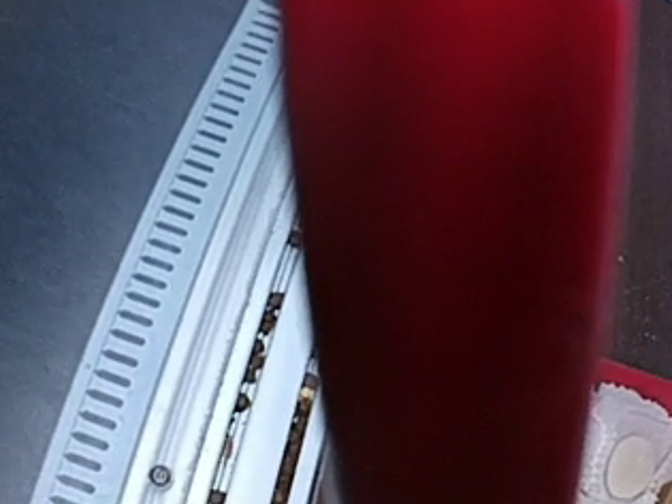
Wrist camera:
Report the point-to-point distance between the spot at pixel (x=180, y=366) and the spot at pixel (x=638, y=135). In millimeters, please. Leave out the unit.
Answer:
386
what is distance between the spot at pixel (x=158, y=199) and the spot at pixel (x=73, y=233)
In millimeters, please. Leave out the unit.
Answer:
51
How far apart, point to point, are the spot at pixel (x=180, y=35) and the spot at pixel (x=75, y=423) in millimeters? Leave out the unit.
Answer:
251
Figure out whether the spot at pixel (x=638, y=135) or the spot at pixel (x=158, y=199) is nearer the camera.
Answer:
spot at pixel (x=158, y=199)
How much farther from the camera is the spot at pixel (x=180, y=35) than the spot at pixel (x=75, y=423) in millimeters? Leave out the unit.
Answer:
119
